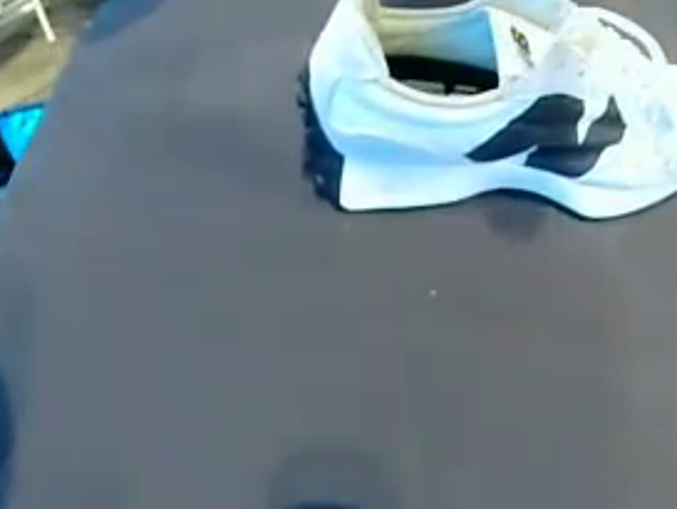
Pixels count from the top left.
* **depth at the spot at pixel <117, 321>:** 28.8 cm.
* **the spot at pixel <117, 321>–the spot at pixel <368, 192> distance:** 16.5 cm.
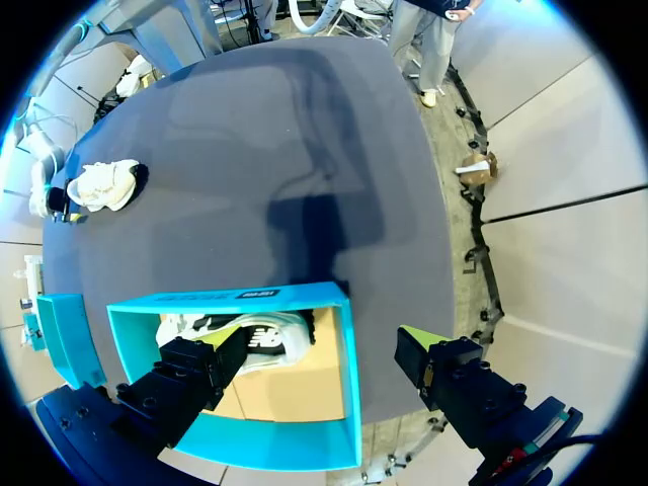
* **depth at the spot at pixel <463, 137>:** 122.0 cm.
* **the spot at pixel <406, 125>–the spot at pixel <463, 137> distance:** 137.4 cm.
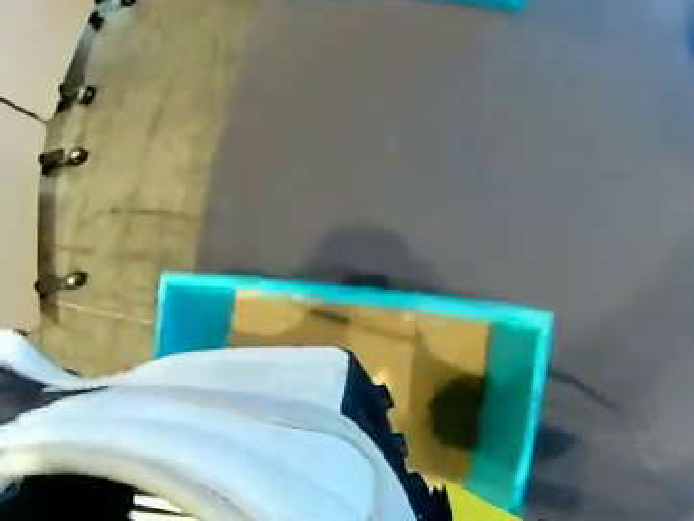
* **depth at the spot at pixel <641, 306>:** 39.1 cm.
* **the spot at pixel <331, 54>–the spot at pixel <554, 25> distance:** 30.1 cm.
